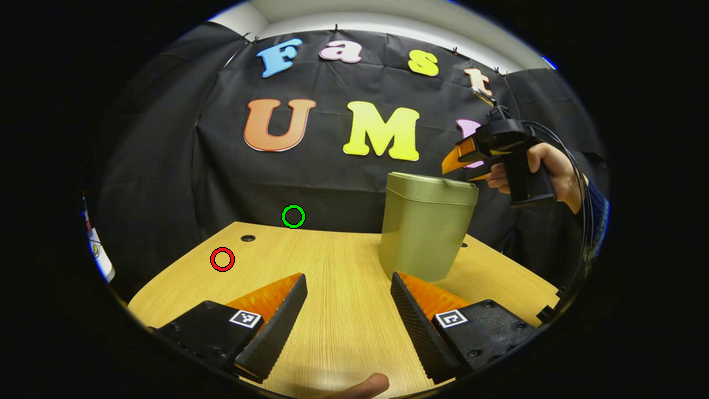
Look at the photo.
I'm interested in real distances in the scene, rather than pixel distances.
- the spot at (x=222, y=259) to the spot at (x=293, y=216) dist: 36.0 cm
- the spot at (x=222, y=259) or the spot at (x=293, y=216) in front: the spot at (x=222, y=259)
